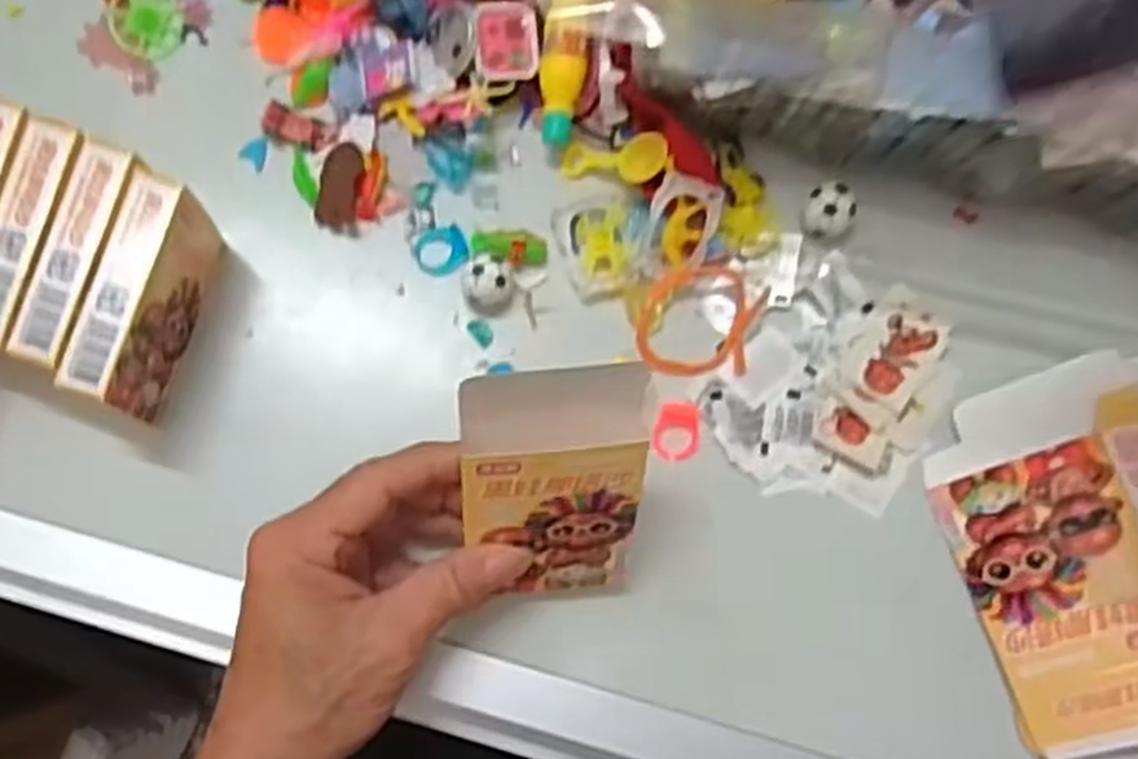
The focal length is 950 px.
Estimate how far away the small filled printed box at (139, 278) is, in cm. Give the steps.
Endpoints: (187, 189), (103, 405)
Physical size ~ 9.5 cm
Size in pixels = sqrt((187 - 103)**2 + (405 - 189)**2) = 232 px
Distance from the camera = focal length * physical size / size in pixels = 950 * 9.5 / 232 = 38.9 cm
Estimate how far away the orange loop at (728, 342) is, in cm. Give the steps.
Endpoints: (632, 321), (757, 321)
Physical size ~ 5.3 cm
Size in pixels = 757 - 632 = 125 px
Distance from the camera = focal length * physical size / size in pixels = 950 * 5.3 / 125 = 40.3 cm
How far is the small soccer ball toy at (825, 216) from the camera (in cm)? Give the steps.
Endpoints: (828, 181), (828, 243)
Physical size ~ 2.6 cm
Size in pixels = 243 - 181 = 62 px
Distance from the camera = focal length * physical size / size in pixels = 950 * 2.6 / 62 = 39.8 cm
